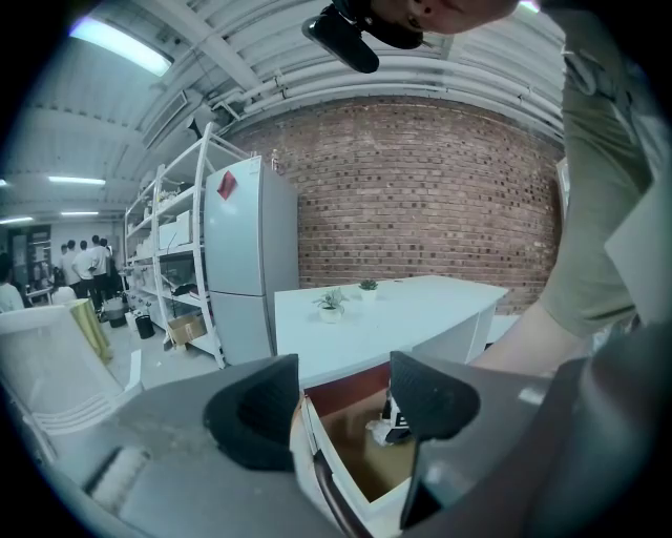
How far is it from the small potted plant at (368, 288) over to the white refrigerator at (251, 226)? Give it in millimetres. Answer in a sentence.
It's about 702 mm.
